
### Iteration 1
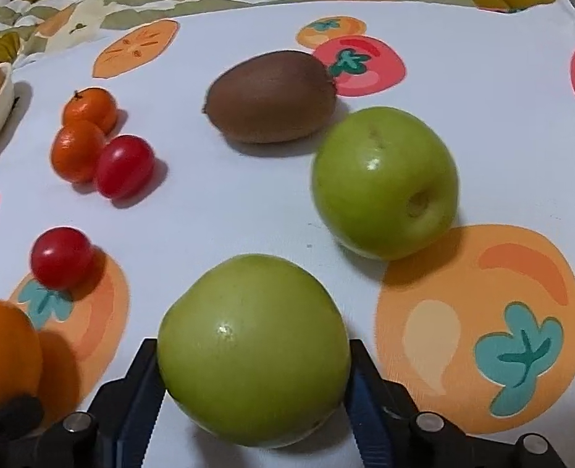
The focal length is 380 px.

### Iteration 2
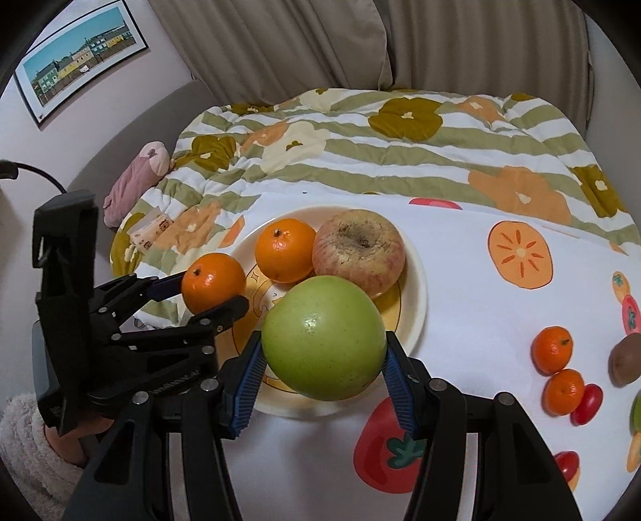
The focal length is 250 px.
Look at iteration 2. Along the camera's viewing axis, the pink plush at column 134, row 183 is 72.0 cm out.
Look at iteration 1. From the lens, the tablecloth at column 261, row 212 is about 16.8 cm away.
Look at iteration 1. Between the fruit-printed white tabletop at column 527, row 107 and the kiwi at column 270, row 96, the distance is 14.0 cm.
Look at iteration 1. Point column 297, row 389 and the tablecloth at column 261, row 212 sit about 9.5 cm from each other.
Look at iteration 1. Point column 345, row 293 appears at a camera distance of 14.2 cm.
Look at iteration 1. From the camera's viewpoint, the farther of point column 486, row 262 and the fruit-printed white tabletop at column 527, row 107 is the fruit-printed white tabletop at column 527, row 107.
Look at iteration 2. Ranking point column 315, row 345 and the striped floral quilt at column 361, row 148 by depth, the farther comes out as the striped floral quilt at column 361, row 148.
